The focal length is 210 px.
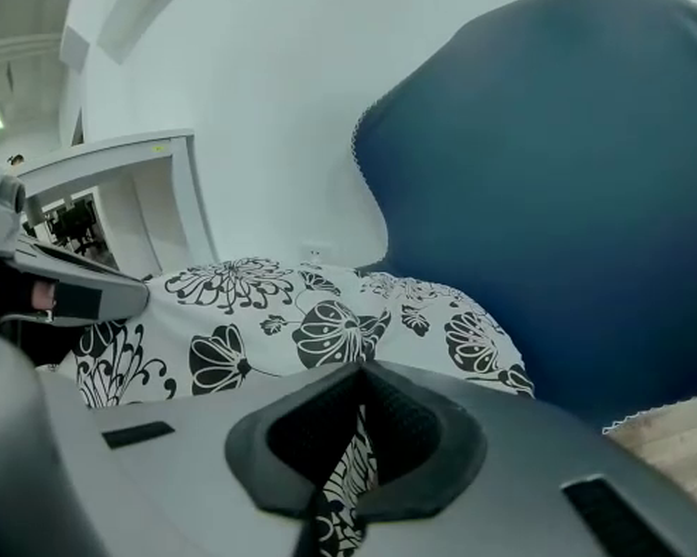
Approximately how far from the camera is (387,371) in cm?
9.7

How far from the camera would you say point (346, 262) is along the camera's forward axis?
0.47m

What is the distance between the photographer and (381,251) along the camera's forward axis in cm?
42.7

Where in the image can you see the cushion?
(325,323)

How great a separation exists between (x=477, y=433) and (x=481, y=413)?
1.1cm

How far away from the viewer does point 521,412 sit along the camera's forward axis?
5.2cm

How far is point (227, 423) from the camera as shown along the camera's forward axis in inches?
2.20

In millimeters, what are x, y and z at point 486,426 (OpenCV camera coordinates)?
(39, 45, 50)

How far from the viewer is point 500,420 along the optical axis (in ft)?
0.17

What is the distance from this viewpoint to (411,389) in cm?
7.8

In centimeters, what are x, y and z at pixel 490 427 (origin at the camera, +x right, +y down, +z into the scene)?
(4.0, 4.5, 4.9)

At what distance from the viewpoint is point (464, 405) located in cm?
6.3
